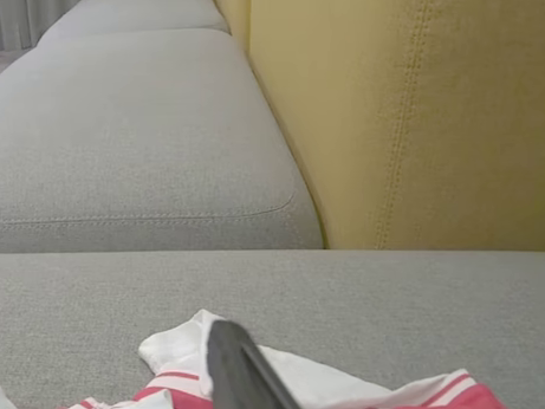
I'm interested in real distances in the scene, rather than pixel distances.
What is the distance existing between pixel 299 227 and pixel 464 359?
0.326 m

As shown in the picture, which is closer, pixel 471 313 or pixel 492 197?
pixel 471 313

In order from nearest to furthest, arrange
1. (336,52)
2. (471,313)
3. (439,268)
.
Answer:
(471,313) < (439,268) < (336,52)

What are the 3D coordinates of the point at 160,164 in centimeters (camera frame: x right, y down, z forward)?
(-12.5, -4.7, 67.5)

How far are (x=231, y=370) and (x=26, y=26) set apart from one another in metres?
3.886

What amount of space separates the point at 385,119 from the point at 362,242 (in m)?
0.123

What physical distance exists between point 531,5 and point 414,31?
0.077 metres

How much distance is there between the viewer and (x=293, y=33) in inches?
36.69

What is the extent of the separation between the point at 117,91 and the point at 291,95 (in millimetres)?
261

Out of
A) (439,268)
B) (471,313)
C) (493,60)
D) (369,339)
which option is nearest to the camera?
(369,339)

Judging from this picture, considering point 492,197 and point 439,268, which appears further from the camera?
point 492,197

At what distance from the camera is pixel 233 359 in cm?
9.6

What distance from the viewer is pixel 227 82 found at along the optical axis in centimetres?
103.3

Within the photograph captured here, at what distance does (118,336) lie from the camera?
332 millimetres

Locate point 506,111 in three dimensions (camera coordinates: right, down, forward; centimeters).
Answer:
(17.4, -6.8, 54.7)

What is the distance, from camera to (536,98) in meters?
0.544

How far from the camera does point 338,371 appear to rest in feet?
1.007

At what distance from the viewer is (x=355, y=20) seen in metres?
0.633

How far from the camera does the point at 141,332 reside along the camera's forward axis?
1.111ft

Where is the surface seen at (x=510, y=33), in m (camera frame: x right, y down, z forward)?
(0.167, -0.123, 0.525)

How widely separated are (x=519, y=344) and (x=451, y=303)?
50mm

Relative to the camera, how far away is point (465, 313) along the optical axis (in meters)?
0.395

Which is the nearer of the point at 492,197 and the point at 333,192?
the point at 492,197
